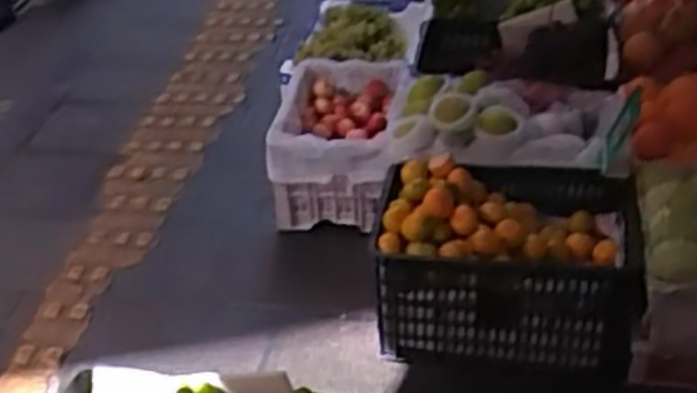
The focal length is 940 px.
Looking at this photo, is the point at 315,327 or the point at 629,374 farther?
the point at 315,327

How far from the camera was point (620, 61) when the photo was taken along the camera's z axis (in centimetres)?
220.6

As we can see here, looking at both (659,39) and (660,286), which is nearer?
(660,286)

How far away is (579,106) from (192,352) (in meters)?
0.988

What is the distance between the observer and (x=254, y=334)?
191.2 cm

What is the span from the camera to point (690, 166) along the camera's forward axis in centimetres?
179.8

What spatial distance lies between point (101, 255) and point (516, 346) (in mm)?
1026

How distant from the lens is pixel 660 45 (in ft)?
7.311

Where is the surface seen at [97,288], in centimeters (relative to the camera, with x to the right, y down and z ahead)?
(-56.7, 20.7, 209.3)

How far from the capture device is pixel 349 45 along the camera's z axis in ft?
8.910

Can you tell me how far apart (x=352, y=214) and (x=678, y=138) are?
0.725m

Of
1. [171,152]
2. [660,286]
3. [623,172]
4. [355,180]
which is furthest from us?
[171,152]

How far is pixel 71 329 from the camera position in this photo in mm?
2015

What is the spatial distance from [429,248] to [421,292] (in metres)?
0.088

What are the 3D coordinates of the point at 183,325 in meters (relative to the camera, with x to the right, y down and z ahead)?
(-0.357, 0.279, 2.002)

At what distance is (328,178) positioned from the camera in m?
2.099

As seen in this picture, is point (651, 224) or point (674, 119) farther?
point (674, 119)

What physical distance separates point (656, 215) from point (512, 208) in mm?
309

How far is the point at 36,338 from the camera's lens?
6.540 feet

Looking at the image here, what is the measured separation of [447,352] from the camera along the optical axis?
1.782 metres

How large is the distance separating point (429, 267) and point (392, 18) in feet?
4.207

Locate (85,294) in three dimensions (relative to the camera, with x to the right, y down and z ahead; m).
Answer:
(-0.591, 0.220, 2.079)

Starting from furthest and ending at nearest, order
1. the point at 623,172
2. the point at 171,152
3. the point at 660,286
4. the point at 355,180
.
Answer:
1. the point at 171,152
2. the point at 355,180
3. the point at 623,172
4. the point at 660,286
